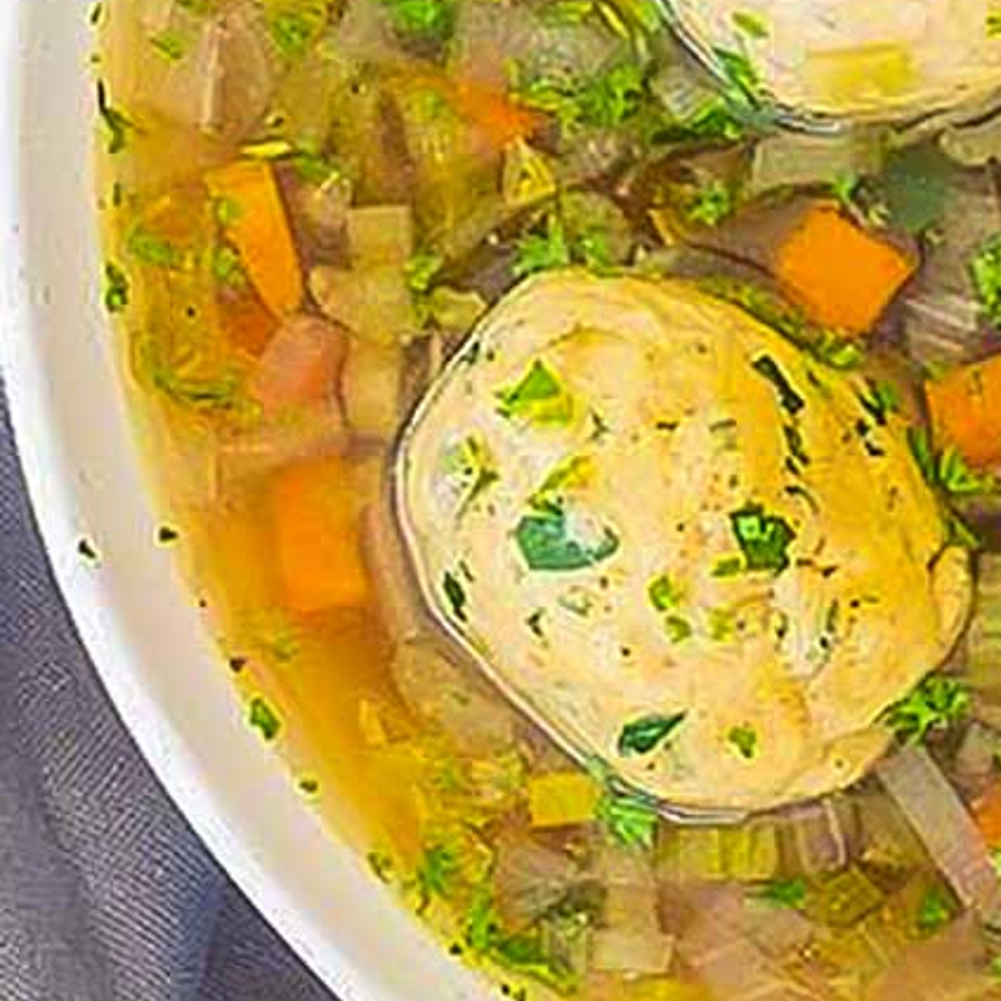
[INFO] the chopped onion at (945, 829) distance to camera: 51.0cm
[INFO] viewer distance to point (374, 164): 50.8cm
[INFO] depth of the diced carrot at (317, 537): 51.2cm
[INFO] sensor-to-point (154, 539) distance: 51.5cm
